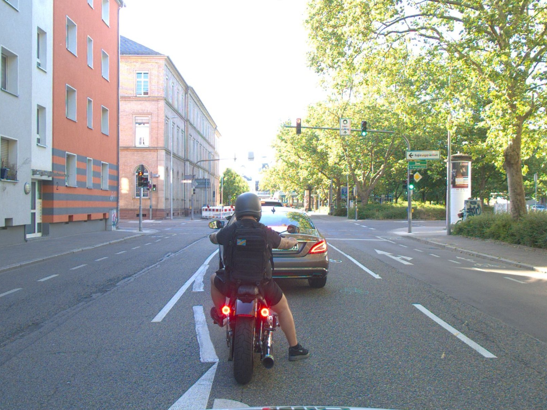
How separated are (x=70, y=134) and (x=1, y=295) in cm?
1526

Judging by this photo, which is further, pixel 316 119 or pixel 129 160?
pixel 316 119

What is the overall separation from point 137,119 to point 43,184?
2729 cm

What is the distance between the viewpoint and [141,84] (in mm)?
53645

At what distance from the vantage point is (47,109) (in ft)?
70.0

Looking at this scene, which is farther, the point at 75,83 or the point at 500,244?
the point at 75,83

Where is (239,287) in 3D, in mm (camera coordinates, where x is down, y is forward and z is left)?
(691, 4843, 295)

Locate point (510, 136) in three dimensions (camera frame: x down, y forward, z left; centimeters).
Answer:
(-224, 1905, -820)

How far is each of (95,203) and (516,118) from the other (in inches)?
757

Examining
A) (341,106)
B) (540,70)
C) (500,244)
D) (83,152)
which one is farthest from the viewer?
(341,106)

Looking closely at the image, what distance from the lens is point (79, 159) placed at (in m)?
24.8

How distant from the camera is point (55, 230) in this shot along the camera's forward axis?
2250 cm

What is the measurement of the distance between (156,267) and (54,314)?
5768mm

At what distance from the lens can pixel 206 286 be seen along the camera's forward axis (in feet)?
33.8

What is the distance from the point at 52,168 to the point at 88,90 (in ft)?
18.3

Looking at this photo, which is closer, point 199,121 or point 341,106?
point 341,106

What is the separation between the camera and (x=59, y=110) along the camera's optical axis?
73.6 ft

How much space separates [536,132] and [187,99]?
42770 mm

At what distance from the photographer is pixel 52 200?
21967 mm

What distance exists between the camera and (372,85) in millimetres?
24232

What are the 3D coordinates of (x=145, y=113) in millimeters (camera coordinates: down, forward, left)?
(-7558, 48163, 11188)

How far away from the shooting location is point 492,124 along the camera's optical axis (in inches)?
800

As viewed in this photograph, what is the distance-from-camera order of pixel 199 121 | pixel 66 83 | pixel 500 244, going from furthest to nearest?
pixel 199 121 → pixel 66 83 → pixel 500 244
